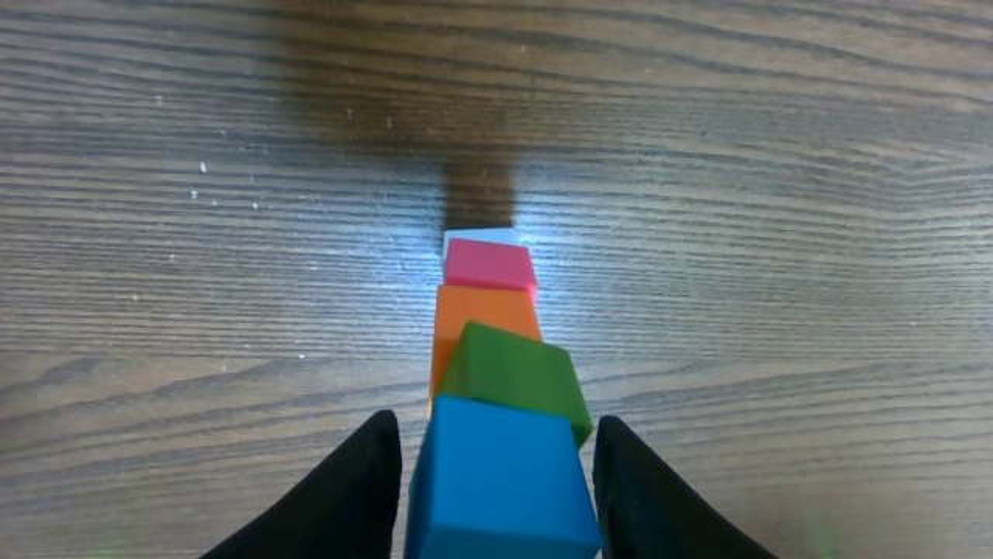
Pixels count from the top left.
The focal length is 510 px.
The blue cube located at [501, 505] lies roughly 25 millimetres from the fingertips.
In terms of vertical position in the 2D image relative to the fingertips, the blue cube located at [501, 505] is further down.
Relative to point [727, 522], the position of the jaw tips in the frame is higher.
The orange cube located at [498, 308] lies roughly 41 millimetres from the fingertips.
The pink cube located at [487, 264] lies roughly 64 millimetres from the fingertips.
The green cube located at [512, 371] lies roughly 12 millimetres from the fingertips.
